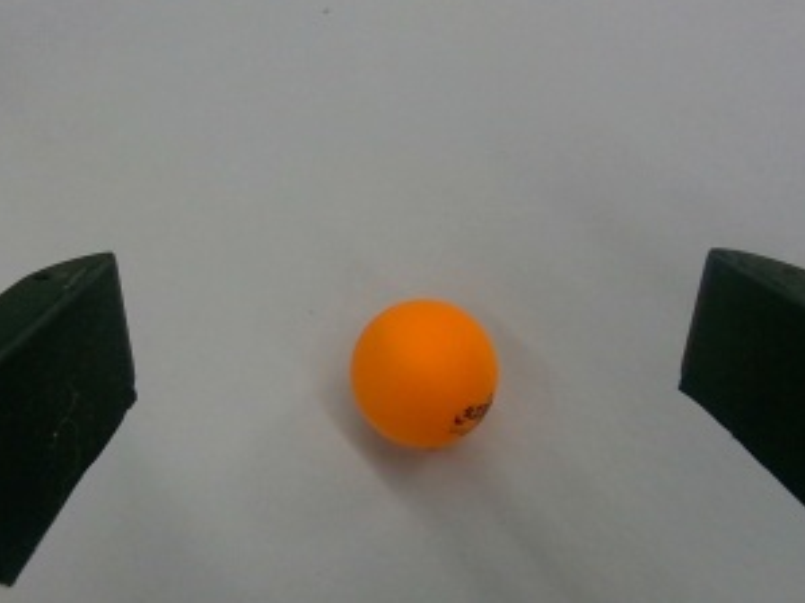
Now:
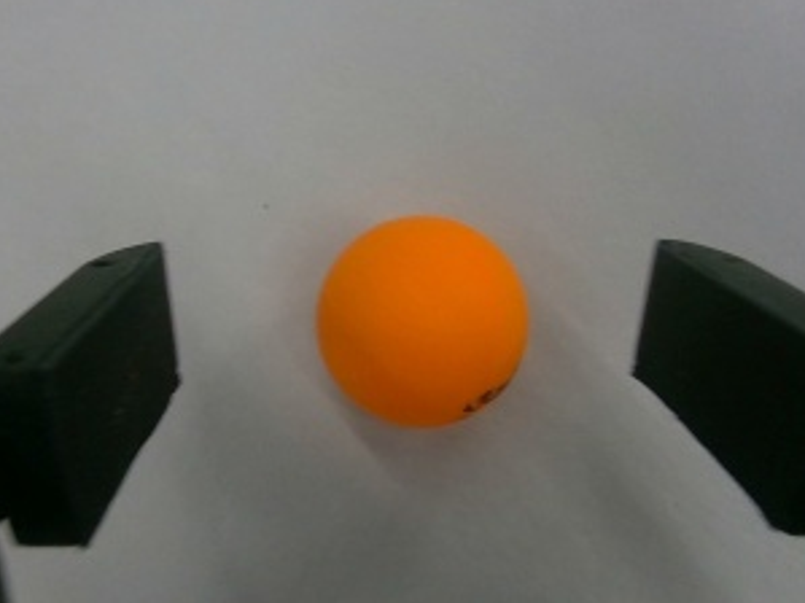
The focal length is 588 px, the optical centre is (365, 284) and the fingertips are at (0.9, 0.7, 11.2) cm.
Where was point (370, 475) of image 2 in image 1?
[385, 505]
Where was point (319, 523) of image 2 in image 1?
[341, 547]
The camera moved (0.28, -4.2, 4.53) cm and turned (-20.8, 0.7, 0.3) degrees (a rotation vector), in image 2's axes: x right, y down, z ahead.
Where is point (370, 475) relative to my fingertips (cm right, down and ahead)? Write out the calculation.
In image 1: (385, 505)
Lens distortion: small
Corrected for the turn = (385, 505) rotated by (20.8, -0.7, -0.3) degrees = (377, 282)
Disparity in y = 282 - 475 = -193 px
Pixels from centre = 282 - 284 = -2 px
Depth = (focal length × move down - pixels from centre × move ahead) / disparity = (588 × (-4.2) - (-2) × 4.53) / (-193) = (-2469.6 - (-9.06)) / (-193) = -2460.54 / (-193) = 12.7 cm
Right of the camera = (x - centre x) × depth / focal length = (370 - 365) × 12.7 / 588 = 0.1 cm
Down from the camera = (y - centre y) × depth / focal length = (475 - 284) × 12.7 / 588 = 4.1 cm
Offset = (right, down, depth) - fingertips = (0.1, 4.1, 12.7) - (0.9, 0.7, 11.2) = (-0.8, 3.4, 1.5) cm
Between the fingers? no
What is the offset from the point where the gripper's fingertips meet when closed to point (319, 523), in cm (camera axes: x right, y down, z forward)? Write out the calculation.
In image 1: (341, 547)
Lens distortion: small
Corrected for the turn = (341, 547) rotated by (20.8, -0.7, -0.3) degrees = (337, 318)
Disparity in y = 318 - 523 = -205 px
Pixels from centre = 318 - 284 = 34 px
Depth = (focal length × move down - pixels from centre × move ahead) / disparity = (588 × (-4.2) - 34 × 4.53) / (-205) = (-2469.6 - 154.02) / (-205) = -2623.62 / (-205) = 12.8 cm
Right of the camera = (x - centre x) × depth / focal length = (319 - 365) × 12.8 / 588 = -1.0 cm
Down from the camera = (y - centre y) × depth / focal length = (523 - 284) × 12.8 / 588 = 5.2 cm
Offset = (right, down, depth) - fingertips = (-1.0, 5.2, 12.8) - (0.9, 0.7, 11.2) = (-1.9, 4.5, 1.6) cm
Between the fingers? no
